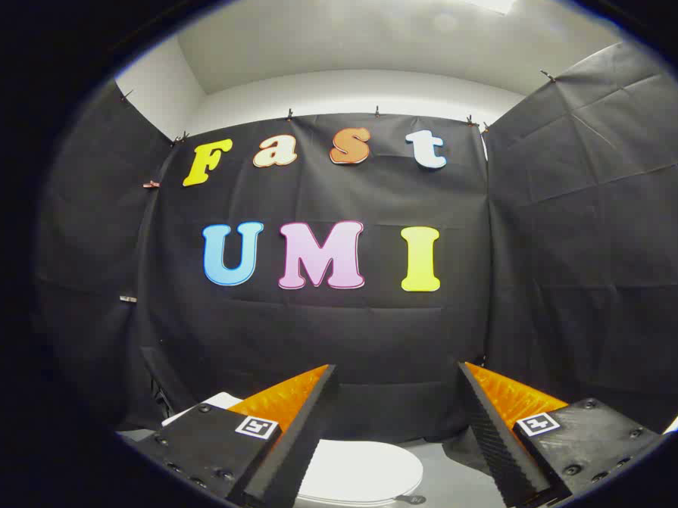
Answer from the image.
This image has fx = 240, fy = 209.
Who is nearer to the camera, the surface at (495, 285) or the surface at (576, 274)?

The surface at (576, 274)

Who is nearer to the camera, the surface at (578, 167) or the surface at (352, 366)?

The surface at (578, 167)

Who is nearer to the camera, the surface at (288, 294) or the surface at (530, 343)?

The surface at (530, 343)

